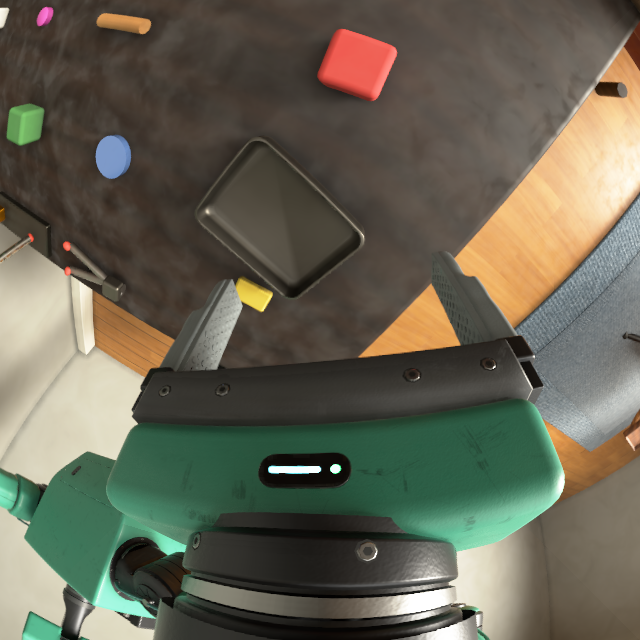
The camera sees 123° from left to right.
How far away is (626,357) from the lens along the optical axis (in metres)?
1.19

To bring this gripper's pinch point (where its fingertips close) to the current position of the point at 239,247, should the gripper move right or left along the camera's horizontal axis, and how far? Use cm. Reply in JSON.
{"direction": "left", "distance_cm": 8.3}

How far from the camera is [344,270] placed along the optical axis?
0.29 m

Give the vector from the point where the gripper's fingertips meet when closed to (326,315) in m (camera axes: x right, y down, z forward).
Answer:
(0.001, 0.017, 0.162)

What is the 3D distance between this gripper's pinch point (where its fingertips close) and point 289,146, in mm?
139

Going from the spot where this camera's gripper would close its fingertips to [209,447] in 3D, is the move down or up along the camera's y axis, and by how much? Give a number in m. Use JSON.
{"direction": "down", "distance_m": 0.052}

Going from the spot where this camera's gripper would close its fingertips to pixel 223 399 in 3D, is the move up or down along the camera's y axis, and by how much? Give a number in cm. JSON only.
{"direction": "down", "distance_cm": 4.4}

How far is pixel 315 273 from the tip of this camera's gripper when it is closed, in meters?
0.13

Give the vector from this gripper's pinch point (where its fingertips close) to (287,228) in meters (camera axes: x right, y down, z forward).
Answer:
(-0.036, -0.062, 0.102)

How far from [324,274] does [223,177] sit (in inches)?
4.91

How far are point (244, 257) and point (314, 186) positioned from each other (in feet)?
0.32

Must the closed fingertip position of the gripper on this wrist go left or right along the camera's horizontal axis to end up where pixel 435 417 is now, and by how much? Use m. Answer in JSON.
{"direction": "right", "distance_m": 0.019}

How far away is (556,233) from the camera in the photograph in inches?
36.73

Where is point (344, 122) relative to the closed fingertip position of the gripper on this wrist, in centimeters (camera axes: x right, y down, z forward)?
(1.3, -13.6, 4.0)

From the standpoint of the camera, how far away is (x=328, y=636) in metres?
0.02

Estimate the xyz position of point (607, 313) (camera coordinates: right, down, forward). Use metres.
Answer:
(1.512, -0.034, 1.056)

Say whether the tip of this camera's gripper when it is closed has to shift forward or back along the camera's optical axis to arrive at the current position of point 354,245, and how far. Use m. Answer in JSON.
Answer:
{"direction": "forward", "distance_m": 0.093}

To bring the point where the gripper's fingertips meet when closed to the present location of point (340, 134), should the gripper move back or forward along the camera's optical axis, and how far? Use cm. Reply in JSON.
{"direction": "forward", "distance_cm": 4.7}

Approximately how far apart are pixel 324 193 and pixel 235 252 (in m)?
0.10

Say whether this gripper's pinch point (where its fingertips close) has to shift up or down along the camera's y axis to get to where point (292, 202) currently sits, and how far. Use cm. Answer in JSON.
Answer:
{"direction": "up", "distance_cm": 8.1}
